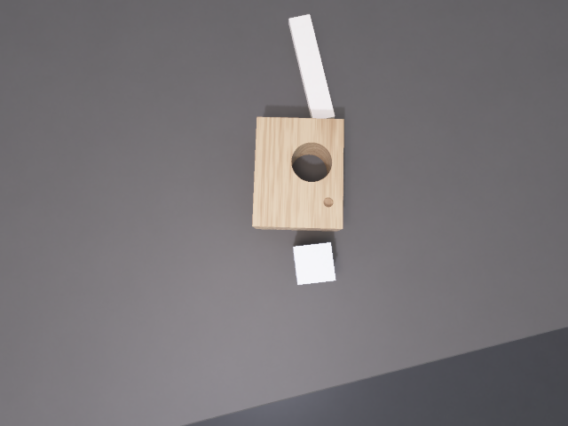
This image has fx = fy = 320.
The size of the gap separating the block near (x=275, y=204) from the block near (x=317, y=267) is 1.4 cm.
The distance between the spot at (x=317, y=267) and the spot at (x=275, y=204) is 7.7 cm.
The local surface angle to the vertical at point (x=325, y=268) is 90 deg.
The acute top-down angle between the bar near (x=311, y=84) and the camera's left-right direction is 78 deg.
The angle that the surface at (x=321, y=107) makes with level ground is 0 deg.
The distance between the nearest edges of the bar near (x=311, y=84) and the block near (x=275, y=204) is 1.0 cm.
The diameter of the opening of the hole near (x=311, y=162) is 4.2 cm.
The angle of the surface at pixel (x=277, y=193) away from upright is 90 deg.
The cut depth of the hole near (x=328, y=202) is 0.5 cm.
